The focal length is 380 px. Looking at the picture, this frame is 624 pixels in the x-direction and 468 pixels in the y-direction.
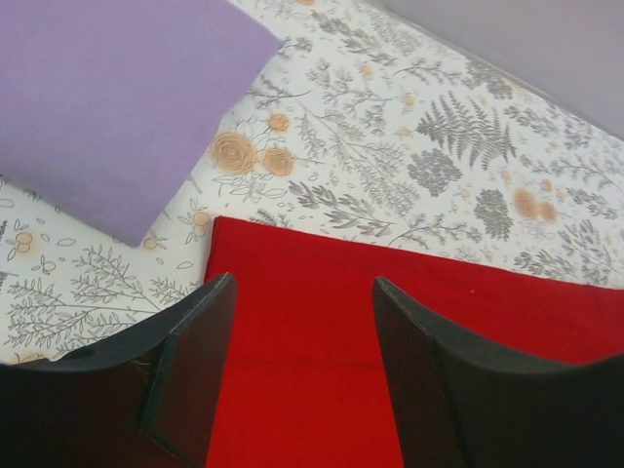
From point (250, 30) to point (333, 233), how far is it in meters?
0.198

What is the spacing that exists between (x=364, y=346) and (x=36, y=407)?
0.297 metres

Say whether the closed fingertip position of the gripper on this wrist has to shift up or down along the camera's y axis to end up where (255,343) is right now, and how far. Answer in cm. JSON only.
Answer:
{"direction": "down", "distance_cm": 6.2}

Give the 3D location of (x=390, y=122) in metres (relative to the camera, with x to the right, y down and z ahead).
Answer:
(0.092, -0.123, 0.406)

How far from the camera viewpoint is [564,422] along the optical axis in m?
0.044

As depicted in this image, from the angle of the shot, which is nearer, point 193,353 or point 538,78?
point 193,353

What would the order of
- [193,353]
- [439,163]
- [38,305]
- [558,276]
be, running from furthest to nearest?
[558,276], [439,163], [38,305], [193,353]

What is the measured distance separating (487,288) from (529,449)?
378 mm

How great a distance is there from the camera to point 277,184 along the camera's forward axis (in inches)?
13.14

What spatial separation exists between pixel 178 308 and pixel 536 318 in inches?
16.68

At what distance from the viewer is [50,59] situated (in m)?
0.265

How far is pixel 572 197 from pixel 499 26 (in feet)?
0.797

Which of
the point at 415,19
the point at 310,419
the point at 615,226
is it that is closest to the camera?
the point at 310,419

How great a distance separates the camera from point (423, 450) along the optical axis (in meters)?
0.084

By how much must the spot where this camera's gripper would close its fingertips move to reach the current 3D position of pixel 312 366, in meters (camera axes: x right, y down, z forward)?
(0.008, 0.084, 0.153)

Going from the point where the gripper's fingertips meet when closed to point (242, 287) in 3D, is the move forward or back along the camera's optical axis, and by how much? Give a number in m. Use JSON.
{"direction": "forward", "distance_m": 0.143}

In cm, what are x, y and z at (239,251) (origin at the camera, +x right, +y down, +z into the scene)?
(-5.0, 1.0, 29.6)

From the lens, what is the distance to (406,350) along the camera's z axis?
0.098m

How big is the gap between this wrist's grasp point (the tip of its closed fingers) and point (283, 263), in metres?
0.162

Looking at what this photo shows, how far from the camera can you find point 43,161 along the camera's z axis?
0.824 ft

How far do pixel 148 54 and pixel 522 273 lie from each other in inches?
17.04

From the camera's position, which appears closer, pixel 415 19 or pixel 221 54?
pixel 221 54

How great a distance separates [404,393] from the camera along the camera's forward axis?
0.331 feet

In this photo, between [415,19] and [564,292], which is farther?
[415,19]

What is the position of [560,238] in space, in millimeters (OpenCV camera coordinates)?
(320, 1, 473)

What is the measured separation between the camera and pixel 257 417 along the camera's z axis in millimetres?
277

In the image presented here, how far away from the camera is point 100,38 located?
0.283 metres
